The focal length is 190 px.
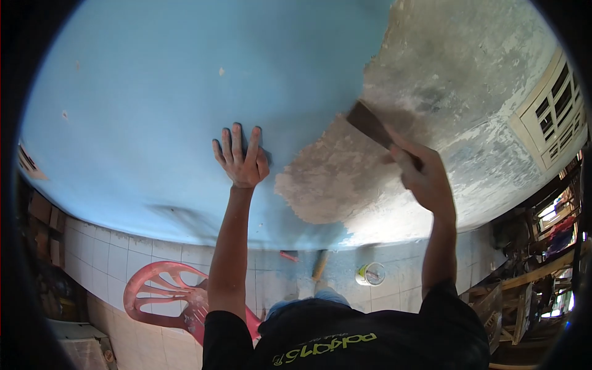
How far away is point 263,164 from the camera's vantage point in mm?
358

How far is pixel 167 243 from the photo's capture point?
1.22 metres

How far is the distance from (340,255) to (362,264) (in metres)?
0.20

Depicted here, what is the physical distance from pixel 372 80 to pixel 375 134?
82 mm

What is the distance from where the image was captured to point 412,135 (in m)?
0.32

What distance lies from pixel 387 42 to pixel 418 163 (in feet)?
0.55

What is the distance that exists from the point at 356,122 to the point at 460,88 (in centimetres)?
20.5

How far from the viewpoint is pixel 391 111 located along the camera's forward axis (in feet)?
0.89

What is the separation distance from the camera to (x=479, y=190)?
606 mm

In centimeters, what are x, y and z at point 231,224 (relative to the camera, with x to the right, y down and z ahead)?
(-14.6, 6.9, 34.7)

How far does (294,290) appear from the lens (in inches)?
48.52

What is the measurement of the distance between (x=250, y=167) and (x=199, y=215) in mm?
499

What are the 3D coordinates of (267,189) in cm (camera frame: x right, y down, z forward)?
(-10.5, 0.2, 50.6)

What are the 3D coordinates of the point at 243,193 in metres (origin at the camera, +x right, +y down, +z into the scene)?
(-0.132, 0.009, 0.384)

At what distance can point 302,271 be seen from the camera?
1.31 metres

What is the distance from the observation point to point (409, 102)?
249 millimetres

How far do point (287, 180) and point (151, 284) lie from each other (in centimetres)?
151.9

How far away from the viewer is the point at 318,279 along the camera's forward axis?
1.30m
